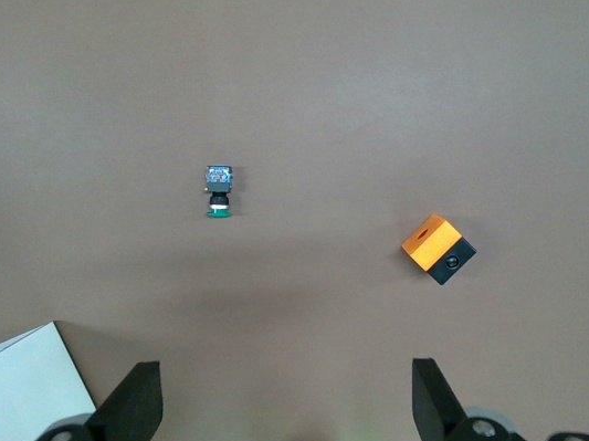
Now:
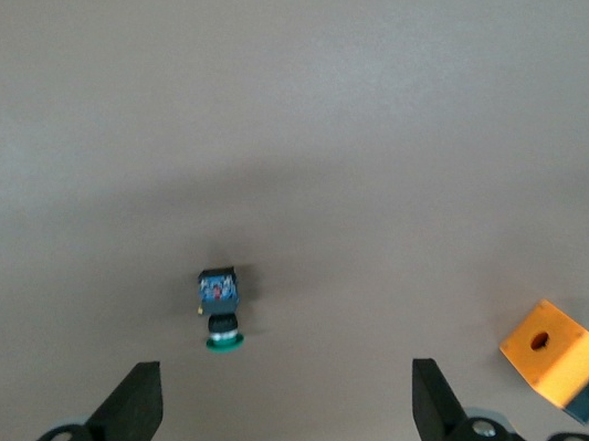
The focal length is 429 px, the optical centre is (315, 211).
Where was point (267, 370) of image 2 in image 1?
[244, 242]
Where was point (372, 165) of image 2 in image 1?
[327, 110]
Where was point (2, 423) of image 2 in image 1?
[63, 258]
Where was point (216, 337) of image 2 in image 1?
[213, 208]
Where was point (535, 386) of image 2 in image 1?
[412, 254]
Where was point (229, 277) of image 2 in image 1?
[228, 169]
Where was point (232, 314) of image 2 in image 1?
[226, 195]
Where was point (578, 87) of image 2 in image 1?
[461, 76]
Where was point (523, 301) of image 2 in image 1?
[419, 214]
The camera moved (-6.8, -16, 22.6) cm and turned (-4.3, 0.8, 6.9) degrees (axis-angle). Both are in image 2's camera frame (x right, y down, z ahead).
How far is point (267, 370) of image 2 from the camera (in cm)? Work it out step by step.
In image 1: (244, 242)
Lens distortion: small
Without the rotation = (244, 242) rotated by (4.3, -0.8, -6.9) degrees = (240, 219)
Parallax in y = 219 - 370 = -151 px
Pixels from centre = 219 - 211 = 8 px
Depth = (focal length * move down - pixels from centre * move ahead) / parallax = (429 * (-16) - 8 * 22.6) / (-151) = (-6864 - 180.8) / (-151) = -7044.8 / (-151) = 46.7 cm
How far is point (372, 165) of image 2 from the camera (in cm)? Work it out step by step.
In image 1: (327, 110)
Lens distortion: small
Without the rotation = (327, 110) rotated by (4.3, -0.8, -6.9) degrees = (307, 75)
Parallax in y = 75 - 165 = -90 px
Pixels from centre = 75 - 211 = -136 px
Depth = (focal length * move down - pixels from centre * move ahead) / parallax = (429 * (-16) - (-136) * 22.6) / (-90) = (-6864 - (-3073.6)) / (-90) = -3790.4 / (-90) = 42.1 cm
